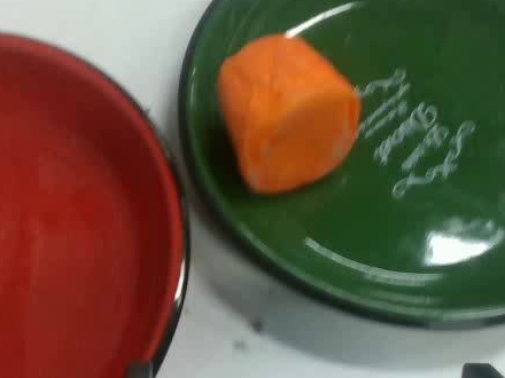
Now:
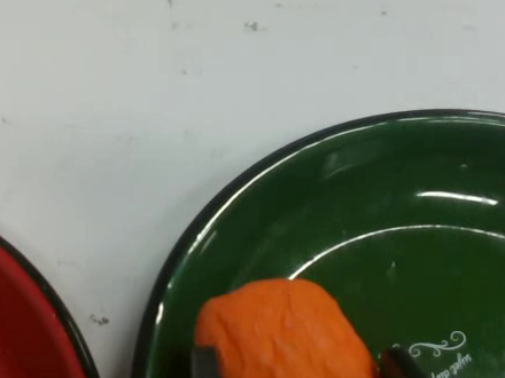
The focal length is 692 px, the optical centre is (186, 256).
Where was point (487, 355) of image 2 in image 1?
[421, 80]
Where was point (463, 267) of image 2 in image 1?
[398, 26]
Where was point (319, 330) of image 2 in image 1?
[299, 51]
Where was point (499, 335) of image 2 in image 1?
[429, 67]
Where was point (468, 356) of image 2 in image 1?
[408, 85]
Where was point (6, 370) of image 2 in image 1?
[86, 145]
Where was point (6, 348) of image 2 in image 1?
[83, 129]
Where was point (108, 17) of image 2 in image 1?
out of view
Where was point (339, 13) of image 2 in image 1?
out of view
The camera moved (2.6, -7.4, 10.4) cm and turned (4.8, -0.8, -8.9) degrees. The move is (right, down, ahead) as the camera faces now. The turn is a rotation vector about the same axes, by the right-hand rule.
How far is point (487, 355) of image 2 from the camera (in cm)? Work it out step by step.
In image 1: (421, 80)
Lens distortion: small
Corrected for the turn = (421, 80) rotated by (-4.8, 0.8, 8.9) degrees = (448, 178)
Shift in y = 178 − 355 = -177 px
Pixels from centre = 178 − 256 = -78 px
Depth = (focal length × move down − pixels from centre × move ahead) ÷ shift = (692 × (-7.4) − (-78) × 10.4) ÷ (-177) = (-5120.8 − (-811.2)) ÷ (-177) = -4309.6 ÷ (-177) = 24.3 cm
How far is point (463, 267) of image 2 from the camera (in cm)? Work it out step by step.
In image 1: (398, 26)
Lens distortion: small
Corrected for the turn = (398, 26) rotated by (-4.8, 0.8, 8.9) degrees = (432, 123)
Shift in y = 123 − 267 = -144 px
Pixels from centre = 123 − 256 = -133 px
Depth = (focal length × move down − pixels from centre × move ahead) ÷ shift = (692 × (-7.4) − (-133) × 10.4) ÷ (-144) = (-5120.8 − (-1383.2)) ÷ (-144) = -3737.6 ÷ (-144) = 26.0 cm
